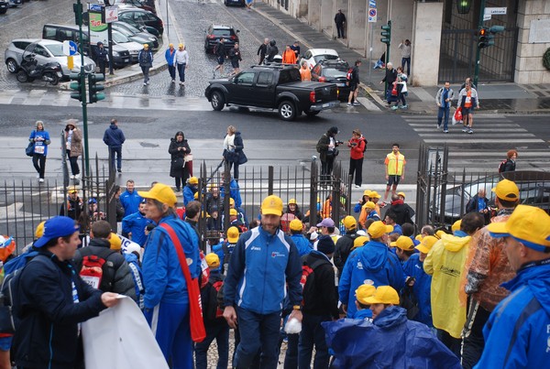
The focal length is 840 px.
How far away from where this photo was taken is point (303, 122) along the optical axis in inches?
1075

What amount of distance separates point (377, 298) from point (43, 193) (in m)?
13.8

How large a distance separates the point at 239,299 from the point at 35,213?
11.4m

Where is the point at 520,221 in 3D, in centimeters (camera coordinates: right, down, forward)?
(121, 18, 417)

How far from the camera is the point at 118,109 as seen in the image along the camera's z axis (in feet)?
93.2

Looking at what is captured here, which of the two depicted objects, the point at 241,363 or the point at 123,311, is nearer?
the point at 123,311

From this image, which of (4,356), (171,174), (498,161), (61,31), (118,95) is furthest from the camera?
(61,31)

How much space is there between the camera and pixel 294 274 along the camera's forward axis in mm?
7082

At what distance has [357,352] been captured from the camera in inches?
244

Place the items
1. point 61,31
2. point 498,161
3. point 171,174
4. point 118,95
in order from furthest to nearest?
point 61,31
point 118,95
point 498,161
point 171,174

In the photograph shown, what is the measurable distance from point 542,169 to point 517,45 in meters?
13.6

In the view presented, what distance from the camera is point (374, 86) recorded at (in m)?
33.6

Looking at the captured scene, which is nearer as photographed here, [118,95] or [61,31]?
[118,95]

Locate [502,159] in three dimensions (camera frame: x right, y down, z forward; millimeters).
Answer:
(6195, -673, 22938)

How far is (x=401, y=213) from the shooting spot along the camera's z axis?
14.0 m

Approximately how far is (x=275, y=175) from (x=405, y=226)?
10.1 m

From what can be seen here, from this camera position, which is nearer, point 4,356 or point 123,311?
point 123,311

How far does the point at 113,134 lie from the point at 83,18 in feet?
37.5

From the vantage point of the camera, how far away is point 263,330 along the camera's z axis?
279 inches

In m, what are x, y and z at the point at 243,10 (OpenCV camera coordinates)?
(-2.29, -12.62, 61.12)

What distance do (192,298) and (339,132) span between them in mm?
19507

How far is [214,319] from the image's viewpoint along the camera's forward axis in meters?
8.01

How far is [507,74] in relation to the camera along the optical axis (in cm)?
3497
